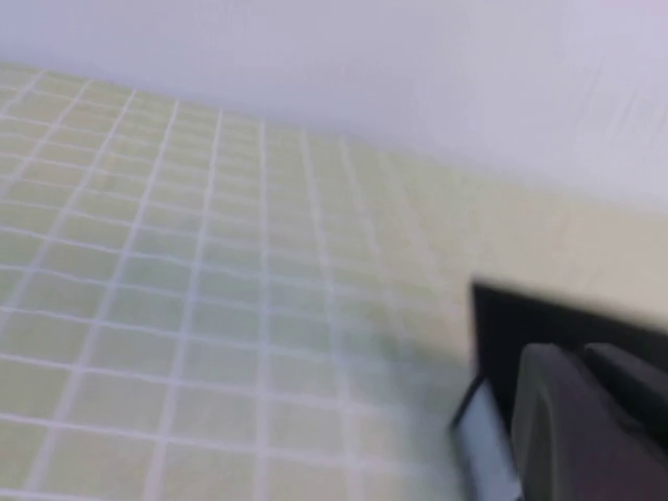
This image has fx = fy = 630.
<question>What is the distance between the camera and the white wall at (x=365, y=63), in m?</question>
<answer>0.695</answer>
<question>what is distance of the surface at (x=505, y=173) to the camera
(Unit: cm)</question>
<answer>77.9</answer>
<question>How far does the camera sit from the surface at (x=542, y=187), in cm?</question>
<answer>79.6</answer>
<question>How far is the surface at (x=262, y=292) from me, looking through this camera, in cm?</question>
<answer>42.9</answer>
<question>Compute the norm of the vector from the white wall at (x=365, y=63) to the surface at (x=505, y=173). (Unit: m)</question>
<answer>0.225</answer>
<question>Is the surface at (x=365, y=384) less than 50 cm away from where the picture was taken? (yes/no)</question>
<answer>Yes.</answer>
